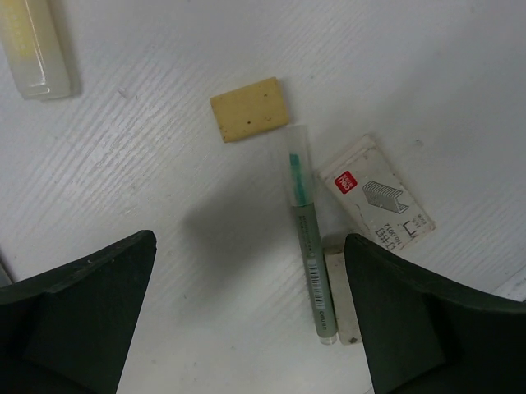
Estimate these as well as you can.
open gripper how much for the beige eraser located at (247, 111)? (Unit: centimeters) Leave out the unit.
2.1

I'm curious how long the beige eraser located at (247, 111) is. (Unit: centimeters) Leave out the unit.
3.2

